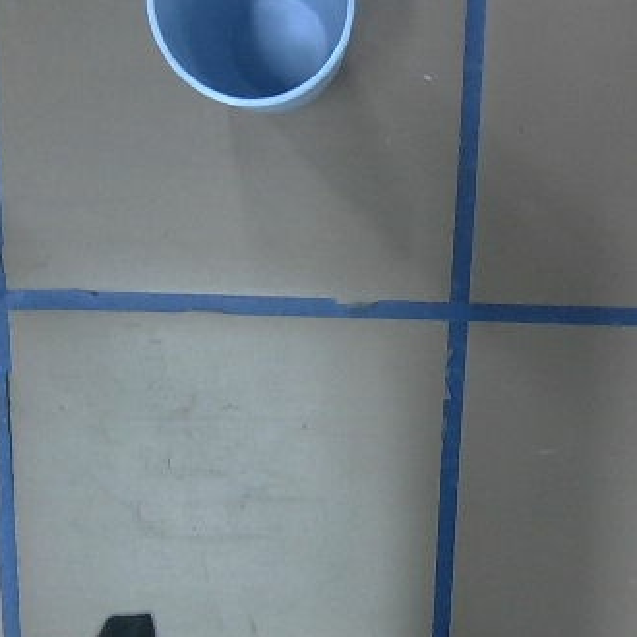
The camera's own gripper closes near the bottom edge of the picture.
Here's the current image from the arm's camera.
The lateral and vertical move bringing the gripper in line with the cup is 73 mm to the left and 163 mm up.
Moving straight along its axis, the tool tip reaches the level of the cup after 316 mm.
